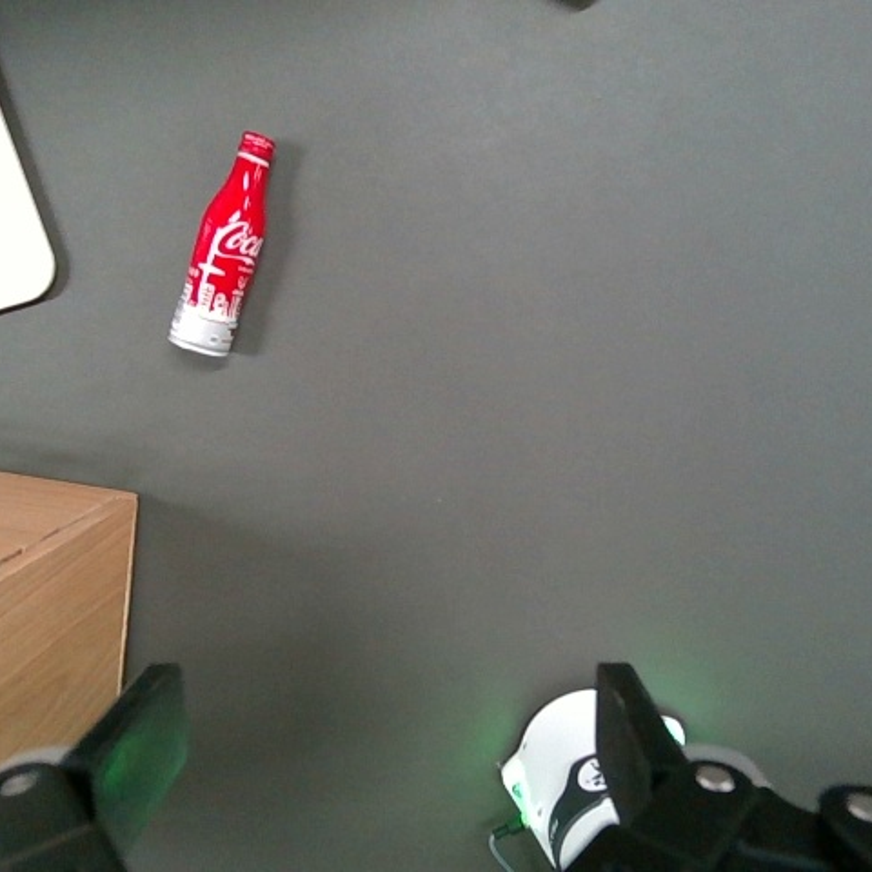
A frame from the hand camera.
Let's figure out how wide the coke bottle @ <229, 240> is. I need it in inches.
approximately 2.1 in
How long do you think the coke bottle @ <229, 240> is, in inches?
approximately 7.6 in
